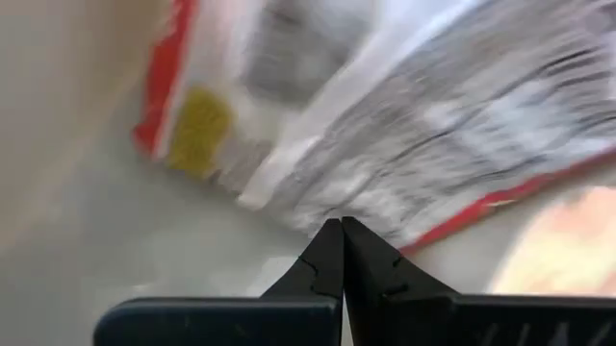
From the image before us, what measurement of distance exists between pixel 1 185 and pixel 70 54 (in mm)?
49

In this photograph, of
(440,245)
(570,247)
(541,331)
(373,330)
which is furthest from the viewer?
(570,247)

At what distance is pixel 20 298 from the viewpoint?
10.6 centimetres

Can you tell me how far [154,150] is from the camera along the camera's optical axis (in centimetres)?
11.7

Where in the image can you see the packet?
(414, 125)

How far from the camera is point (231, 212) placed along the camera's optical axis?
12.7 cm

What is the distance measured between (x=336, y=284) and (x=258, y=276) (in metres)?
0.08

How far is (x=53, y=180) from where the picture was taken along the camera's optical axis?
0.10 metres

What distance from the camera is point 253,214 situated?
13.0 cm

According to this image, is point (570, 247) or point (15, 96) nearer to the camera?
point (15, 96)

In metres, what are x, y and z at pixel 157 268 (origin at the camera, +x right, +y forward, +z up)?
(-0.059, 0.119, -0.036)

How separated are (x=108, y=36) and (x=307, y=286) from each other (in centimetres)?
10.8

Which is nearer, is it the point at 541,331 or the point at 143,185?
the point at 541,331

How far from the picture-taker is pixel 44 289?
0.352 ft

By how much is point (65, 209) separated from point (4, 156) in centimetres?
2.4

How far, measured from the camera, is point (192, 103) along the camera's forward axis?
11.7 cm

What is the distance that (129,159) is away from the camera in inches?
4.43

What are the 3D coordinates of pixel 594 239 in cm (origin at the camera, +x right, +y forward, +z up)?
(16.9, 18.4, -3.8)
